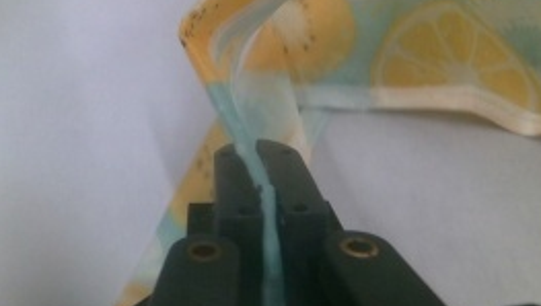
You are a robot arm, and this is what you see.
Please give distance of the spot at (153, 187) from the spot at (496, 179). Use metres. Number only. 0.085
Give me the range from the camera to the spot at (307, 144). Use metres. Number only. 0.109
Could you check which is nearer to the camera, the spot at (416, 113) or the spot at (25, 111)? spot at (416, 113)
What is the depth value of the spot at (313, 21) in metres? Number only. 0.129
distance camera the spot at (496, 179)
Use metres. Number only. 0.104
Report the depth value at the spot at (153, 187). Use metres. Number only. 0.124
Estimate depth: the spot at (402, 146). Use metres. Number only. 0.108
